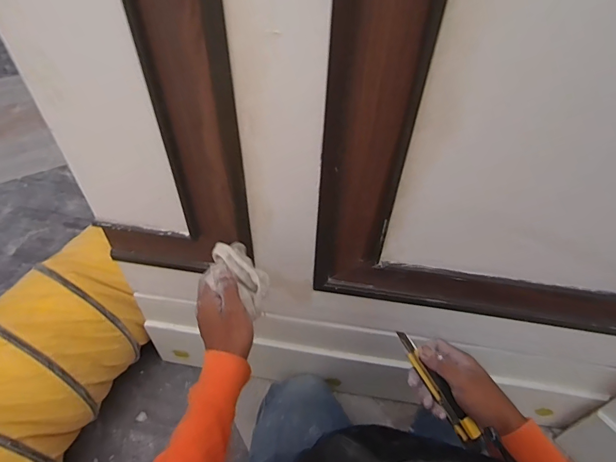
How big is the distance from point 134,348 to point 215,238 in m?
0.439

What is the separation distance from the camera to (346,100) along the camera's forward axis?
423mm

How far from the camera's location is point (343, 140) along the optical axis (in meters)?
0.458

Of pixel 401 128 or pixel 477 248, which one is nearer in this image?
pixel 401 128

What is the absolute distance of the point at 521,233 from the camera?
0.533 metres

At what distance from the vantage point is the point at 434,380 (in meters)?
0.501

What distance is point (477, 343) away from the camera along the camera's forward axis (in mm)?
810

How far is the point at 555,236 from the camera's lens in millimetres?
524

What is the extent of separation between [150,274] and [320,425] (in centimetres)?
44.1

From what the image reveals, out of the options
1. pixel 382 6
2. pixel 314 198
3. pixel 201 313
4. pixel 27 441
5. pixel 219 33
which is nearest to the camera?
pixel 382 6

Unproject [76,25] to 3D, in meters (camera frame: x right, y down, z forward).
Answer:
(-0.265, -0.235, 0.444)

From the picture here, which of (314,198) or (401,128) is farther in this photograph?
(314,198)

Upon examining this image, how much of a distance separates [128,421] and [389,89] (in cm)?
93.8

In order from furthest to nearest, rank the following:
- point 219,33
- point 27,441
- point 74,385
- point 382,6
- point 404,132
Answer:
1. point 74,385
2. point 27,441
3. point 404,132
4. point 219,33
5. point 382,6

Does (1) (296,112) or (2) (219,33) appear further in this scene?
(1) (296,112)

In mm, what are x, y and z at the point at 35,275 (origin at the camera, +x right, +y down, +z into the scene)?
(-582, 94, 829)

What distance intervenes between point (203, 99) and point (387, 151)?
0.225 metres

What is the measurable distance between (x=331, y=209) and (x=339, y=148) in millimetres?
100

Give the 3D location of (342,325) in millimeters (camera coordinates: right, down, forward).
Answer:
(69, 187, 768)

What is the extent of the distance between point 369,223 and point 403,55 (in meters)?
0.229

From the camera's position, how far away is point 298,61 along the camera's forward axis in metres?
0.395

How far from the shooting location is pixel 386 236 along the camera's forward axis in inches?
21.78

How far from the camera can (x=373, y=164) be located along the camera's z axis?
1.565 feet
